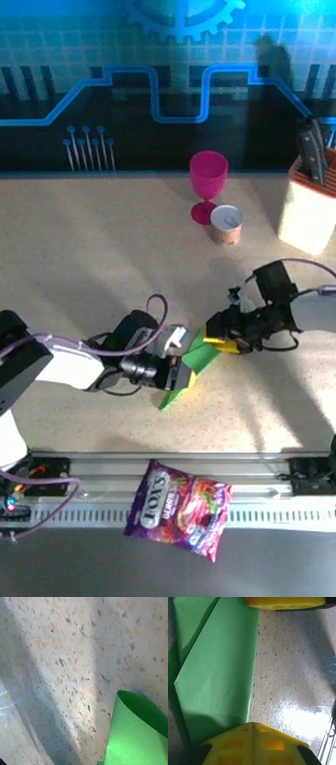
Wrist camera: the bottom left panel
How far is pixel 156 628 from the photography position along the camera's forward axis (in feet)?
0.270

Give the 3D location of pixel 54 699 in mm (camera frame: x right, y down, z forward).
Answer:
(-18, 12, 176)

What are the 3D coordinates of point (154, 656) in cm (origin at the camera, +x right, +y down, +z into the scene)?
(2.2, -0.8, 8.7)

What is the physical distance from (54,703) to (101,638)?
0.079 m

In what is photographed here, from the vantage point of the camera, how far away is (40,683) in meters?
0.188

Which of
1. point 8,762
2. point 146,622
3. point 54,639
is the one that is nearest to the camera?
point 146,622

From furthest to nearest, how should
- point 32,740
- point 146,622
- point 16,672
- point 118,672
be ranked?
1. point 32,740
2. point 16,672
3. point 118,672
4. point 146,622

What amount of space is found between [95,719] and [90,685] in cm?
1.7

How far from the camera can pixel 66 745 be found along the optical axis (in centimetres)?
18.2

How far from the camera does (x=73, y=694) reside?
0.148 metres

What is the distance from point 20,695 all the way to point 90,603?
0.494ft

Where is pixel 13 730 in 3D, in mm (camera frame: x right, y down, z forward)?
(-76, 55, 314)

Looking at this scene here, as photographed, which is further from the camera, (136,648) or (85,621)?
(85,621)

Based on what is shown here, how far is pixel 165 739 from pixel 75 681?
65 millimetres

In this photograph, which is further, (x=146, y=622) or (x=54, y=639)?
(x=54, y=639)

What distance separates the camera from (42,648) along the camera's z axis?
0.545ft

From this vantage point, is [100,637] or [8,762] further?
[8,762]

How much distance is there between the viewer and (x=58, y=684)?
16.1 centimetres

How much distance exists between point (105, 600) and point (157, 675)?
0.111ft

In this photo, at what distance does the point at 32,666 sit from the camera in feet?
0.630

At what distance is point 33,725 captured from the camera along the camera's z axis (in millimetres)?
235

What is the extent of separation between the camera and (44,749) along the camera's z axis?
231mm

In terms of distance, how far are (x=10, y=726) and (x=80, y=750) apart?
17.3 cm
